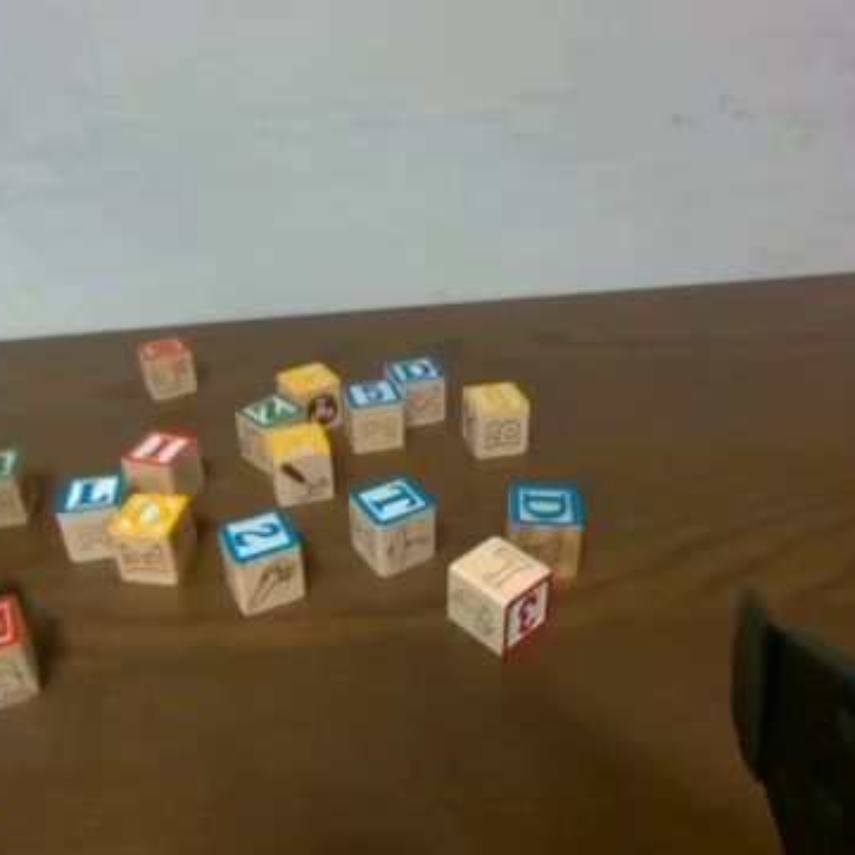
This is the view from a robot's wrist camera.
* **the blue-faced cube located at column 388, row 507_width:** 3.7 centimetres.
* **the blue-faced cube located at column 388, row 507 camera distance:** 35.0 centimetres.
